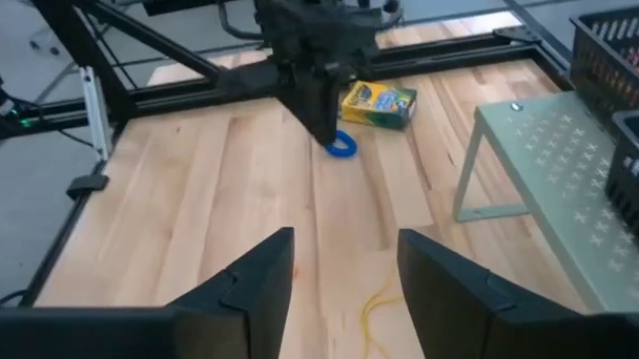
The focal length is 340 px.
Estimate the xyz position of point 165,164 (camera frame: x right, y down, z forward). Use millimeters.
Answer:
(-238, -24, 525)

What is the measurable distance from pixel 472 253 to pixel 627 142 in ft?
0.69

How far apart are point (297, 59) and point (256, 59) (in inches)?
17.37

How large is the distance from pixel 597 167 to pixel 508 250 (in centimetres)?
15.4

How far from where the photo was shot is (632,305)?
16.5 cm

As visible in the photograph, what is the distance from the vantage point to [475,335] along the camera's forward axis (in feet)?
0.21

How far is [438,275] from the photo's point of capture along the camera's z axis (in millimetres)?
77

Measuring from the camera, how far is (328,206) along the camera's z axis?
16.79 inches

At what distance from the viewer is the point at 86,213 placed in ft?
1.56

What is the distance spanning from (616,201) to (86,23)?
0.67 meters

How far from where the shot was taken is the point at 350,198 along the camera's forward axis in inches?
16.90

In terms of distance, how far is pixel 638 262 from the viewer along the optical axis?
0.18 m

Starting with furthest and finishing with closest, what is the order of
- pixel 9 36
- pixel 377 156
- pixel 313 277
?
1. pixel 9 36
2. pixel 377 156
3. pixel 313 277

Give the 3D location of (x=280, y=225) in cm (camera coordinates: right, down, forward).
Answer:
(-4.8, 5.6, 41.8)

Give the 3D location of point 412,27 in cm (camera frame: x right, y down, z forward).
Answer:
(19.4, -31.7, 70.8)

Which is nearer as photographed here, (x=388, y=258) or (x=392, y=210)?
(x=388, y=258)

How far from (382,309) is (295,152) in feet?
0.85

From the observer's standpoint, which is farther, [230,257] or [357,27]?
[230,257]

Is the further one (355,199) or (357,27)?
(355,199)

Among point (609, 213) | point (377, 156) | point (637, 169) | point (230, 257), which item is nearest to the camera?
point (637, 169)

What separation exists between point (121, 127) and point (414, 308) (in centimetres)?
65.9

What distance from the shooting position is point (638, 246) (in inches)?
7.19

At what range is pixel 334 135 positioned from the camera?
0.36m
